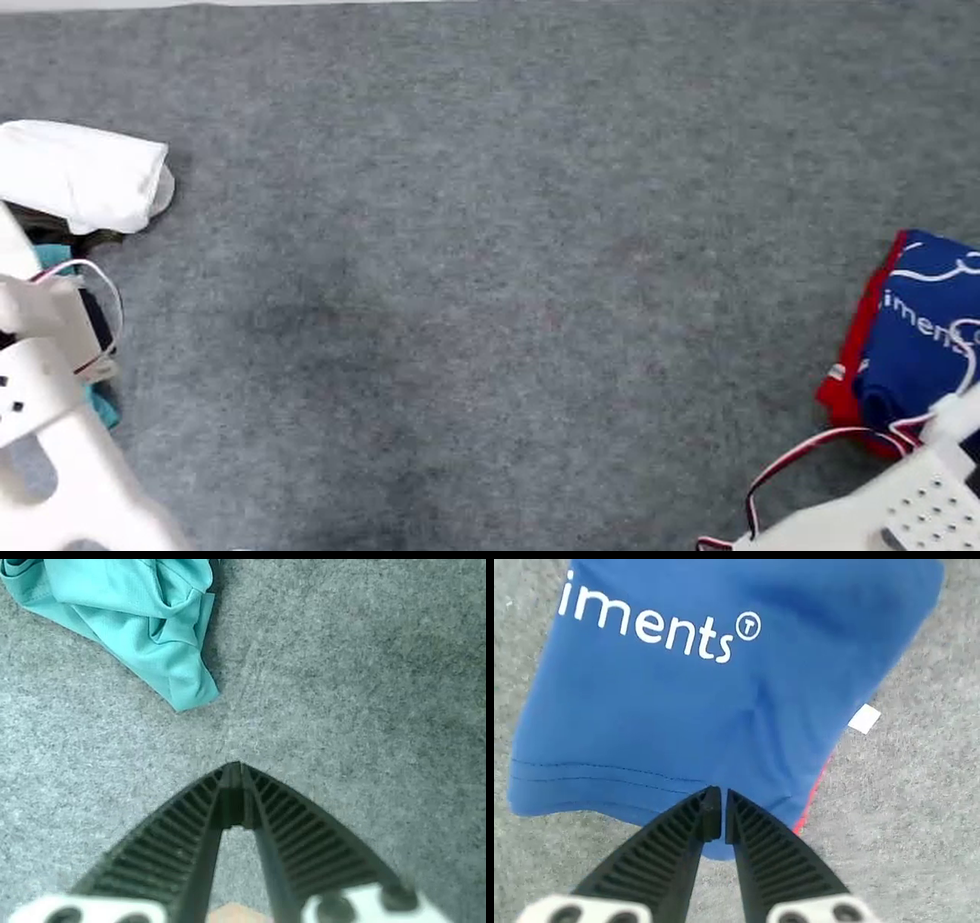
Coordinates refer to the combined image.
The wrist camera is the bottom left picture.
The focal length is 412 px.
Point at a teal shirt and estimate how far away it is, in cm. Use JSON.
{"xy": [125, 585], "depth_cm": 21.8}
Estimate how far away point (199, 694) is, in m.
0.240
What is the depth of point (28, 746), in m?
0.266
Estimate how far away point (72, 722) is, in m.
0.264
